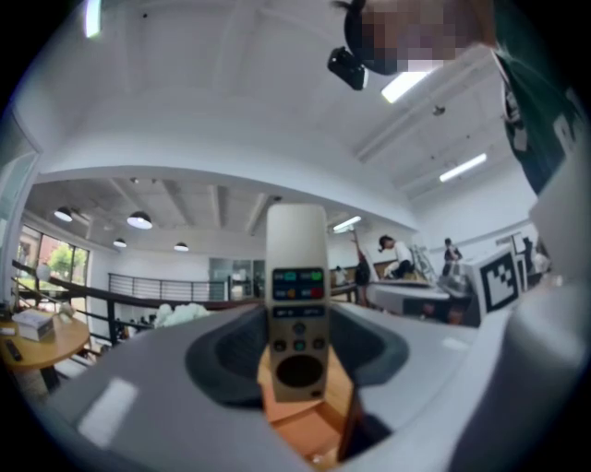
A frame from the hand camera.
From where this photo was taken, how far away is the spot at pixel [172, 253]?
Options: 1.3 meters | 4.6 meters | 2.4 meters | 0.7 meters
4.6 meters
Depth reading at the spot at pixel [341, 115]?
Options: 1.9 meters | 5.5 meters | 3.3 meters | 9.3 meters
1.9 meters
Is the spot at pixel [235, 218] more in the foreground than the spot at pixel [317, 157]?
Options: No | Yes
No
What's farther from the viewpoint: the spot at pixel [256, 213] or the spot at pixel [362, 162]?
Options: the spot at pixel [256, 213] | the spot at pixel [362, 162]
the spot at pixel [256, 213]
